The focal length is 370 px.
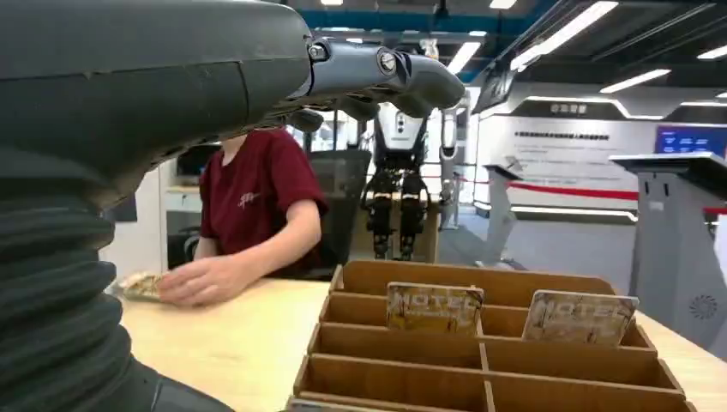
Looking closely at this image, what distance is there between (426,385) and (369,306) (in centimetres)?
6.7

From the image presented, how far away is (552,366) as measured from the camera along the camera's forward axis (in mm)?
206

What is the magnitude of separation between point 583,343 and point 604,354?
0.040ft

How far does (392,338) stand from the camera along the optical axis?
0.715ft

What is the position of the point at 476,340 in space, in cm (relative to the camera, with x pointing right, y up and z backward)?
(6.1, -7.6, -21.1)

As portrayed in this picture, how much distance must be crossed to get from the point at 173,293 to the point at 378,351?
40.5 cm

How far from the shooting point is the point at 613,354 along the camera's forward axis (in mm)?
200

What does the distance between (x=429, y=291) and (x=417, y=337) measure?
0.109ft

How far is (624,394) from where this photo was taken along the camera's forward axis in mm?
178

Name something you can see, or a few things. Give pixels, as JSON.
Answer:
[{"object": "box", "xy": [480, 360]}]

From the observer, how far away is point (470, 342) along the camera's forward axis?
212 mm

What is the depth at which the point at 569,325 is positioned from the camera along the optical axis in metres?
0.200

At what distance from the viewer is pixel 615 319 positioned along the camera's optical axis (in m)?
0.194

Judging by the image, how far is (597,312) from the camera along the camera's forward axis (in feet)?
0.635

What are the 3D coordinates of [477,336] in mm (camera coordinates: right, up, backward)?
(62, -74, -212)
